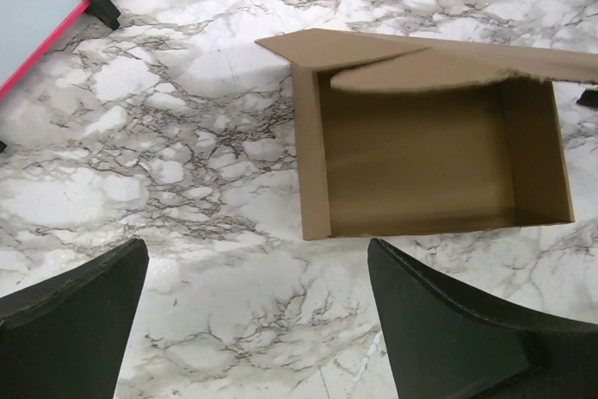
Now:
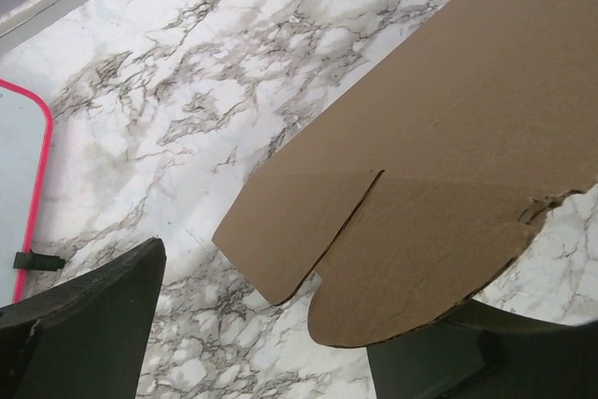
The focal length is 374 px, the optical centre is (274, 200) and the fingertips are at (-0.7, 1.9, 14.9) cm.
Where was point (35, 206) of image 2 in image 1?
out of view
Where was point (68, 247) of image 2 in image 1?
[128, 18]
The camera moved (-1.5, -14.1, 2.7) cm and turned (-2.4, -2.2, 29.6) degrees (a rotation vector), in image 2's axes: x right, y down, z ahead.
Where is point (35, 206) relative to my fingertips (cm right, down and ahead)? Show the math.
Match in image 1: out of view, so can't triangulate
Depth ≈ 30.9 cm
Right of the camera ≈ -20.0 cm
Down from the camera ≈ 0.5 cm
From the fingertips = (right, down, depth) − fingertips = (-20.0, 0.5, 30.9) − (-0.7, 1.9, 14.9) = (-19.3, -1.4, 16.0) cm
Is that point where the fingertips would close? no
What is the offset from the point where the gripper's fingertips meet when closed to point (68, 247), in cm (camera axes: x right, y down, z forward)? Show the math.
Match in image 1: (128, 18)
Lens distortion: small
Corrected for the turn = (128, 18) rotated by (2.4, 2.2, -29.6) degrees = (67, 95)
Shift in y = 95 − 247 = -152 px
Pixels from centre = 95 − 200 = -105 px
Depth = (focal length × move down − pixels from centre × move ahead) / shift = (374 × (-14.1) − (-105) × 2.7) / (-152) = (-5273.4 − (-283.5)) / (-152) = -4989.9 / (-152) = 32.8 cm
Right of the camera ≈ -18.3 cm
Down from the camera ≈ 4.2 cm
From the fingertips = (right, down, depth) − fingertips = (-18.3, 4.2, 32.8) − (-0.7, 1.9, 14.9) = (-17.6, 2.3, 17.9) cm
Is that point where the fingertips would close? no
